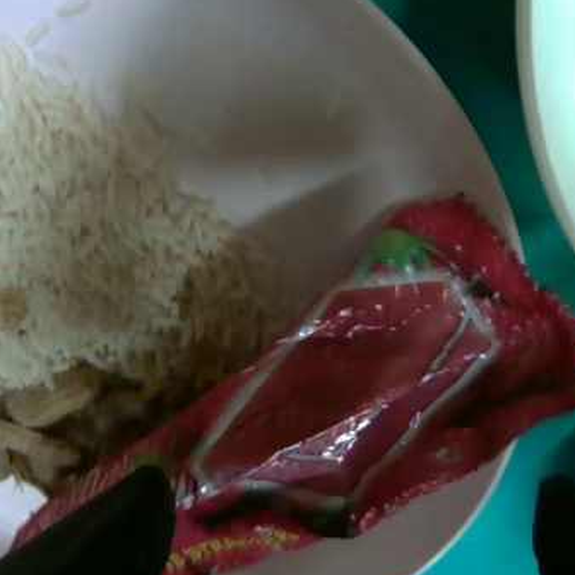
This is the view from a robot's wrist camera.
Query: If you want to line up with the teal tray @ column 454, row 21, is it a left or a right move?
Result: Should be right.
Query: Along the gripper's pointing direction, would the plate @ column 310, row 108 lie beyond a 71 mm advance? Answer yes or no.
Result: no
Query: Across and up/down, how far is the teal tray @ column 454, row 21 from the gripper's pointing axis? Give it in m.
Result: You'd move 0.02 m to the right and 0.07 m up.
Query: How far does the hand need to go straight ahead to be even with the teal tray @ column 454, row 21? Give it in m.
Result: Approx. 0.05 m.
